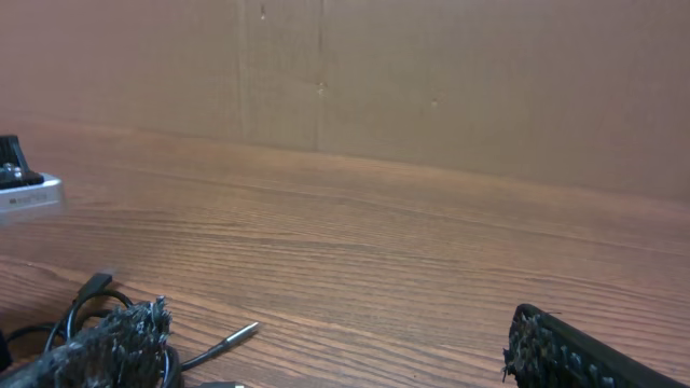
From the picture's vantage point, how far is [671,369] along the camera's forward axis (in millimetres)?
286

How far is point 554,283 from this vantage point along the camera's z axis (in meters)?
0.368

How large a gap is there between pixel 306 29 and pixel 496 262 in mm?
443

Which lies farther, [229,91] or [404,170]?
[229,91]

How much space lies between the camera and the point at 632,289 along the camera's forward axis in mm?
366

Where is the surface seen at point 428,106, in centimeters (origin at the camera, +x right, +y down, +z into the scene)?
(14.2, -14.1, 57.3)

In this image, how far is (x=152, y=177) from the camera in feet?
1.726

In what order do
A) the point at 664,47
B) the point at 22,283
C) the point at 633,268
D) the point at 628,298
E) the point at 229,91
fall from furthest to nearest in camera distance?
1. the point at 229,91
2. the point at 664,47
3. the point at 633,268
4. the point at 628,298
5. the point at 22,283

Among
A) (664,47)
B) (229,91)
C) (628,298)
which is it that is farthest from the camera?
(229,91)

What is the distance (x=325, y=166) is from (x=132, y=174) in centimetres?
29.9

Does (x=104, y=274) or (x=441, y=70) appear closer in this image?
(x=104, y=274)

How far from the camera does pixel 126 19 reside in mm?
613

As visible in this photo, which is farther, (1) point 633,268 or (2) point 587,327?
(1) point 633,268

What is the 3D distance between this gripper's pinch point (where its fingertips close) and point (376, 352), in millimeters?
216

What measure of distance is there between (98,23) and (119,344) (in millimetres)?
756

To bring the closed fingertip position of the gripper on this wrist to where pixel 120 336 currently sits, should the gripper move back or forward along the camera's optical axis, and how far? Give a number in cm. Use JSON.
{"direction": "back", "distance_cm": 2.0}

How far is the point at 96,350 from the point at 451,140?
1.912 ft

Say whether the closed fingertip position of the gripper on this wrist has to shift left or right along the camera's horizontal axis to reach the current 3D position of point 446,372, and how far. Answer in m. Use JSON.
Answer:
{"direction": "right", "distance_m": 0.083}

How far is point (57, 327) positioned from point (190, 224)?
175mm

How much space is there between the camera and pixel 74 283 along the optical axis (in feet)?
1.097

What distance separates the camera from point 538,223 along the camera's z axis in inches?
18.42

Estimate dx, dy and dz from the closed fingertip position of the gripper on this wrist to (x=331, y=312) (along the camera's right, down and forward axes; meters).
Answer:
(-0.009, 0.075, 0.226)

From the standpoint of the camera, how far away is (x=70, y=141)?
2.064 ft

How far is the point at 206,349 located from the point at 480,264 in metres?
0.289

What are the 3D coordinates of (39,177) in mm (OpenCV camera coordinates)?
(-210, -10, 241)

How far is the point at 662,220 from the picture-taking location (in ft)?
1.614

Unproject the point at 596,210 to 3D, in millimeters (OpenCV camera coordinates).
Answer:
(373, 27, 508)
